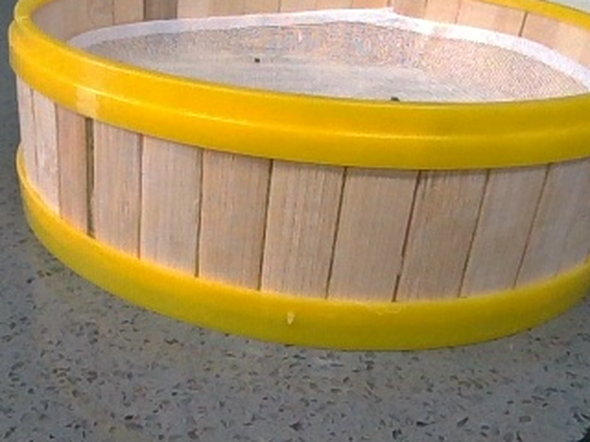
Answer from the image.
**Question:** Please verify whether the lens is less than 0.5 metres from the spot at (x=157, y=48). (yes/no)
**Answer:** yes

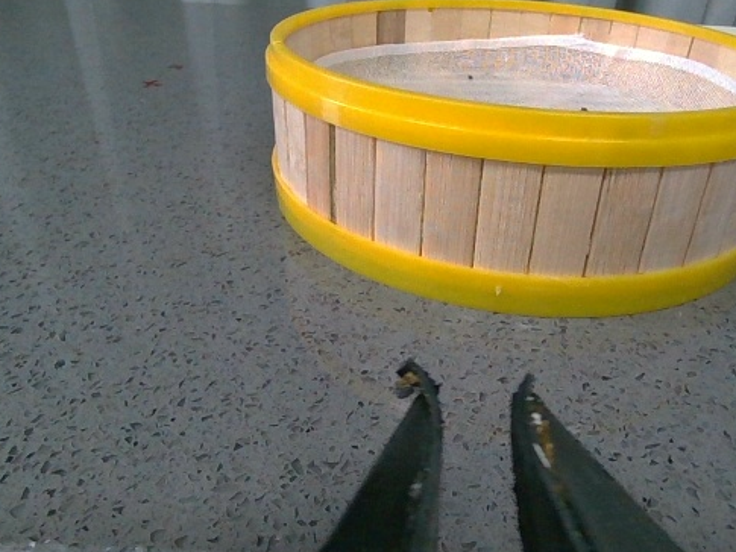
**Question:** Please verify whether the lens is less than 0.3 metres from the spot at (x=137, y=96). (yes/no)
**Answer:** no

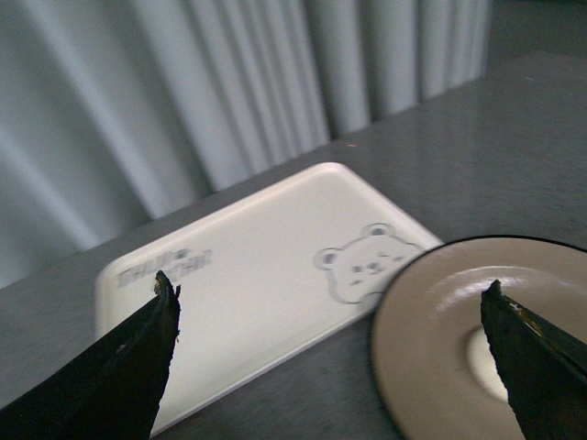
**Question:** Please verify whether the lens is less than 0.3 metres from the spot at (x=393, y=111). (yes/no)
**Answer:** no

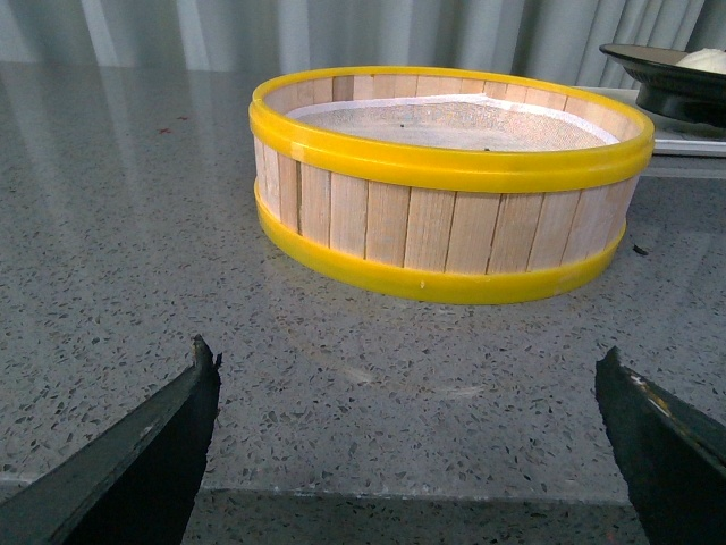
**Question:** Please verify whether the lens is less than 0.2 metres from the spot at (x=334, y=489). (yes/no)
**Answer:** yes

